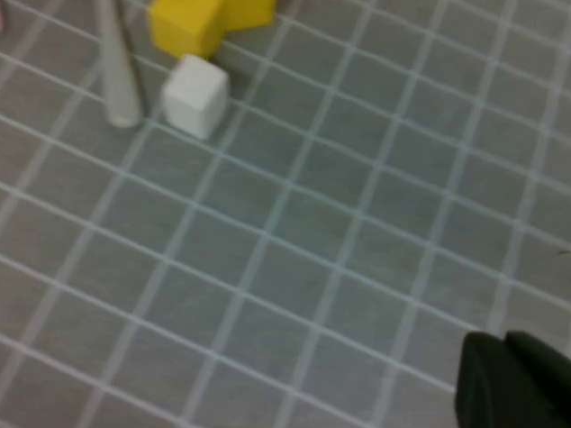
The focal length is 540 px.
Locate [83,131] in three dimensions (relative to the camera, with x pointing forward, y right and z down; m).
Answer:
(0.345, -0.126, -0.052)

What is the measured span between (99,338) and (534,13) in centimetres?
38.4

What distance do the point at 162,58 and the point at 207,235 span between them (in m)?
0.13

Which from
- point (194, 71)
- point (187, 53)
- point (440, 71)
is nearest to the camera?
point (194, 71)

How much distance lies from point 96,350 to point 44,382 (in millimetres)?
31

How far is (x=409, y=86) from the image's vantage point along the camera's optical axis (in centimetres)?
38.4

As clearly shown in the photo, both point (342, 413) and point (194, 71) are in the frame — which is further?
point (194, 71)

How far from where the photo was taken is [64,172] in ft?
1.10

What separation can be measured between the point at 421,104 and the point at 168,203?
18.4 centimetres

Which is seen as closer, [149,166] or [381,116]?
[149,166]

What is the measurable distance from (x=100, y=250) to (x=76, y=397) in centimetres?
8.2

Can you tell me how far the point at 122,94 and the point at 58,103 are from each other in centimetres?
4.2

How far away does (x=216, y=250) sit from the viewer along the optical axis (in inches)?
12.94

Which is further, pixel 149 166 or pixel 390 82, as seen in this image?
pixel 390 82

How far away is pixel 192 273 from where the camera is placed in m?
0.32

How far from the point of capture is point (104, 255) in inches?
12.63

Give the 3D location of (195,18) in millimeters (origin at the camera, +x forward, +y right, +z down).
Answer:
(342, -55, -120)

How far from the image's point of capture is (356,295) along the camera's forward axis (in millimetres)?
328

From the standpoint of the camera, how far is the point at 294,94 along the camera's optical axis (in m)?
0.37

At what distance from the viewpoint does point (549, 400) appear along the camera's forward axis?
88 millimetres

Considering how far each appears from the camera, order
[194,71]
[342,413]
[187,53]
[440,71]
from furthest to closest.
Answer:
[440,71], [187,53], [194,71], [342,413]

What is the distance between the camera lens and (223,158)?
35.0 cm

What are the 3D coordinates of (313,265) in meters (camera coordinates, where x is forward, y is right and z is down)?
(0.332, 0.017, 0.031)
